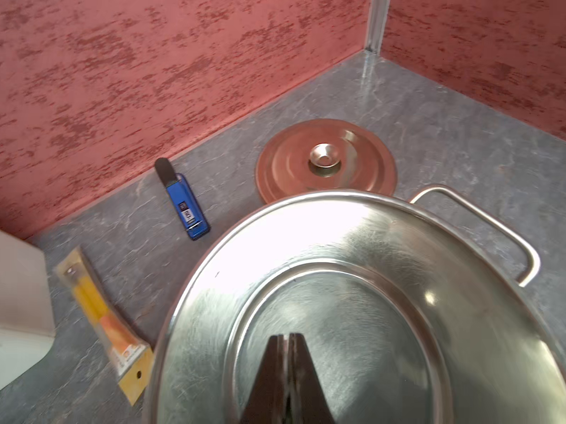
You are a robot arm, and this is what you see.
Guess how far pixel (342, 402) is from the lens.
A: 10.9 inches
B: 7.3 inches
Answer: A: 10.9 inches
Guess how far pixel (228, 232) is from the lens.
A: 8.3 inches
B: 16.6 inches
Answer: A: 8.3 inches
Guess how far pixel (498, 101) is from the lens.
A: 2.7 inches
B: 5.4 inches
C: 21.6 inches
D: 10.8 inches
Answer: C: 21.6 inches
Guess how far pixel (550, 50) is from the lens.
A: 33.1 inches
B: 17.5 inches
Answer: B: 17.5 inches
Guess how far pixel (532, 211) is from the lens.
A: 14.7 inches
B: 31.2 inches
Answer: A: 14.7 inches
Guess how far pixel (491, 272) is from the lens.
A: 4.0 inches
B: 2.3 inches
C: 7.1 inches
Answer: C: 7.1 inches
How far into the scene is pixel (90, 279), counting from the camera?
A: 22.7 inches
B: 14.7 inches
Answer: B: 14.7 inches
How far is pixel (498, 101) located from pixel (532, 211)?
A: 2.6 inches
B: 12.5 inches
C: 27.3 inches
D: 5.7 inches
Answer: B: 12.5 inches
